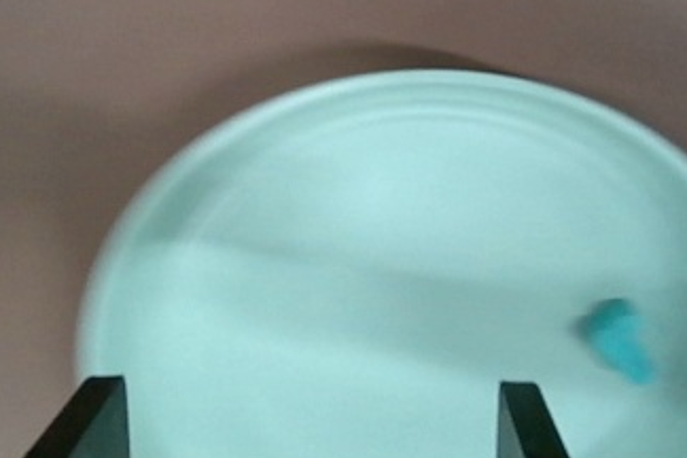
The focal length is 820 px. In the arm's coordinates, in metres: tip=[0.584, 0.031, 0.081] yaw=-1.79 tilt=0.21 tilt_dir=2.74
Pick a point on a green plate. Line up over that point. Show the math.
Green plate: at (389, 263)
Spot straight below the gripper: (343, 230)
Offset right in the picture ≈ 0.013 m
Offset up in the picture ≈ -0.011 m
Picture right, in the arm's axes = (cos(yaw), sin(yaw)) = (cos(-1.79), sin(-1.79)) = (-0.217, -0.976)
Picture up, in the arm's axes = (-sin(yaw), cos(yaw)) = (0.976, -0.217)
Move = offset right × picture right + offset up × picture up = 0.013 × (-0.217, -0.976) + (-0.011) × (0.976, -0.217) = (-0.014, -0.010) m
New position = tip + move = (0.584, 0.031) + (-0.014, -0.010) = (0.570, 0.021) m
Distance to move = √((-0.014)² + (-0.010)²) = 0.017 m
Lined up to begin with (within 0.02 m)? 0.017 < 0.02, so yes
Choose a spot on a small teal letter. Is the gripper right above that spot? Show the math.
Small teal letter: at (620, 338)
Spot straight below the gripper: (343, 230)
Offset right in the picture ≈ 0.082 m
Offset up in the picture ≈ -0.034 m
Picture right, in the arm's axes = (cos(yaw), sin(yaw)) = (cos(-1.79), sin(-1.79)) = (-0.217, -0.976)
Picture up, in the arm's axes = (-sin(yaw), cos(yaw)) = (0.976, -0.217)
Move = offset right × picture right + offset up × picture up = 0.082 × (-0.217, -0.976) + (-0.034) × (0.976, -0.217) = (-0.051, -0.073) m
New position = tip + move = (0.584, 0.031) + (-0.051, -0.073) = (0.533, -0.042) m
Distance to move = √((-0.051)² + (-0.073)²) = 0.089 m
Lined up (within 0.02 m)? 0.089 ≥ 0.02, so no
